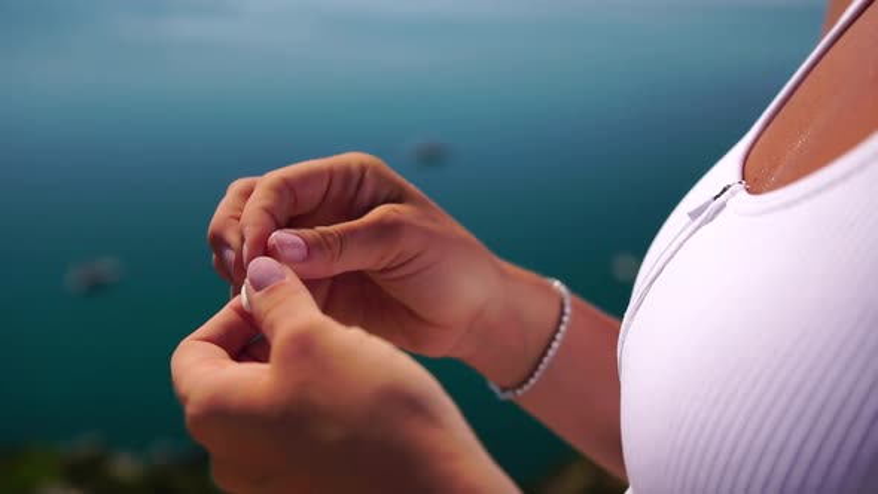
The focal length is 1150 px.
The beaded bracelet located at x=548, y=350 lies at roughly 20.8 inches from the camera.
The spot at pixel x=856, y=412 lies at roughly 13.9 inches from the camera.
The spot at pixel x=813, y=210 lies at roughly 14.5 inches from the camera.
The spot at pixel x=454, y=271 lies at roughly 19.5 inches from the camera.
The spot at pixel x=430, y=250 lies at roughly 19.1 inches from the camera.
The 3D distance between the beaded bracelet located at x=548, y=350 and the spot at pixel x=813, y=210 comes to 7.2 inches.
